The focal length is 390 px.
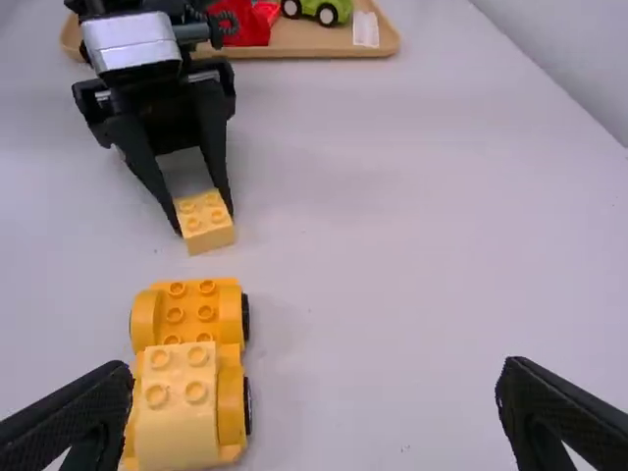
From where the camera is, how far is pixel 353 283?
25.3 cm

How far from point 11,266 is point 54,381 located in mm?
89

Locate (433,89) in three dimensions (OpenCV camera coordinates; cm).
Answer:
(13.0, -16.5, 42.1)

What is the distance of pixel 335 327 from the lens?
0.232m

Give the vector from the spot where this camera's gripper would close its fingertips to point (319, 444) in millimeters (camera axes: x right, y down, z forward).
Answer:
(1, 67, 96)

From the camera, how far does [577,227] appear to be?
304mm

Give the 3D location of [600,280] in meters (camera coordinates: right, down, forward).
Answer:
(0.203, 0.029, 0.272)

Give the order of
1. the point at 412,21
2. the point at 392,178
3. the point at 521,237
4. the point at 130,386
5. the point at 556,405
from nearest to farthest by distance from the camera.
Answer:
1. the point at 556,405
2. the point at 130,386
3. the point at 521,237
4. the point at 392,178
5. the point at 412,21

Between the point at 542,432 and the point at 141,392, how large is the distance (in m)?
0.148

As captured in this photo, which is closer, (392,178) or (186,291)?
(186,291)

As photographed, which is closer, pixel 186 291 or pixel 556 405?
pixel 556 405

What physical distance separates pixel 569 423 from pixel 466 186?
0.277 meters

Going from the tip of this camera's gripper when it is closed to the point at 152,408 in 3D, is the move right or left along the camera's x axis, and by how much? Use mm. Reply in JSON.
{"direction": "left", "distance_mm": 68}

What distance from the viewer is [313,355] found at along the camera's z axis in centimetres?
22.0

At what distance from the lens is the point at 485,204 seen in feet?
1.021

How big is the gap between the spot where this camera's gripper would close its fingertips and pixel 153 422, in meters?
0.098

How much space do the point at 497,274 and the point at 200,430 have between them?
0.697ft

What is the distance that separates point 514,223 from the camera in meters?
0.301

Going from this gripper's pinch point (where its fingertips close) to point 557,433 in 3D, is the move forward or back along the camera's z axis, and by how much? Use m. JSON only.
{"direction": "back", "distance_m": 0.022}

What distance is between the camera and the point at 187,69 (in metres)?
0.253

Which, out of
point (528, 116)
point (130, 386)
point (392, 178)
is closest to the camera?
point (130, 386)

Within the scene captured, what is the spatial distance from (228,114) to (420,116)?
20.2cm

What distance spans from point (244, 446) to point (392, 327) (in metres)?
0.109

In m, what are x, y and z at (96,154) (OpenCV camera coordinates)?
(-0.179, -0.070, 0.312)

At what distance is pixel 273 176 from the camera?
31.2 cm

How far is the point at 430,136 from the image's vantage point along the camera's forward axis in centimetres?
36.4

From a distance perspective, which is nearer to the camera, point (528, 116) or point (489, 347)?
point (489, 347)
